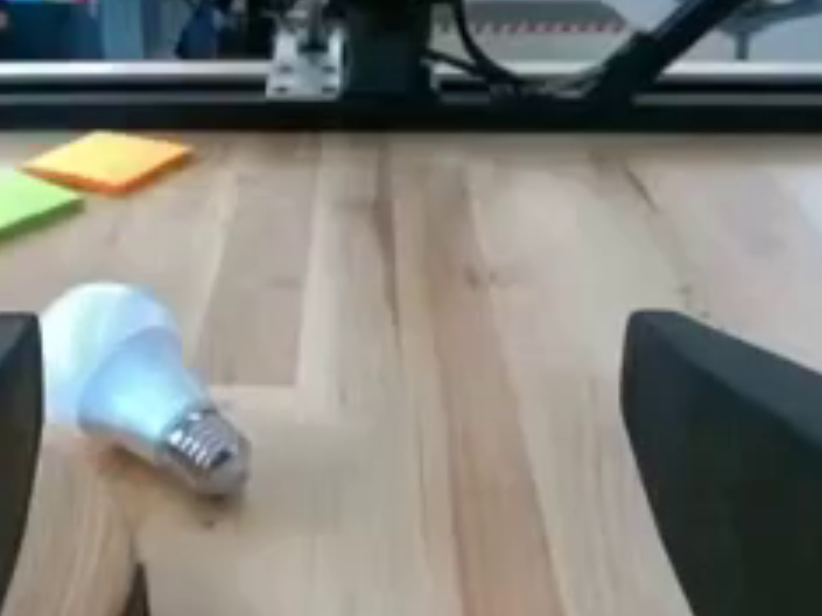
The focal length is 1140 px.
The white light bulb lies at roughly 41cm from the camera.
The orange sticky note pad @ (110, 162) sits 71cm from the camera.
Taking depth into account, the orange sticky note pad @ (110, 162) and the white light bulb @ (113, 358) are 31cm apart.
